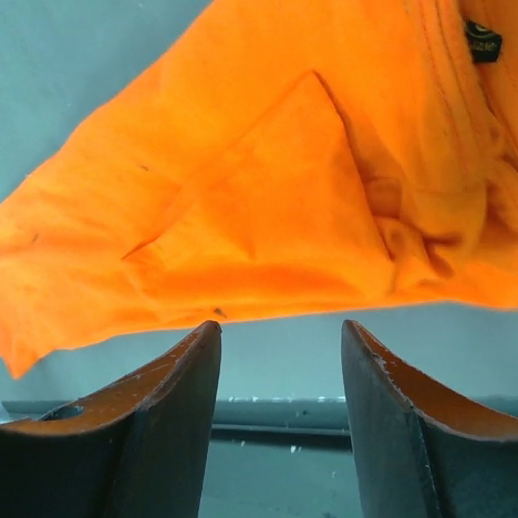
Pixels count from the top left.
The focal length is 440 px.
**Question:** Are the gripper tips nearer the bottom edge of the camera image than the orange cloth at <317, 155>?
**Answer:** yes

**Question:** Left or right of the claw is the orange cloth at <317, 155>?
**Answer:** right

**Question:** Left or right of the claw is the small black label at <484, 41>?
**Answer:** right

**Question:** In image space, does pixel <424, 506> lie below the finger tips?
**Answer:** yes

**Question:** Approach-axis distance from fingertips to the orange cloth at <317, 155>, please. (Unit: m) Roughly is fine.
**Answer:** 0.08

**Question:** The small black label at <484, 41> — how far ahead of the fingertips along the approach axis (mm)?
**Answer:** 76

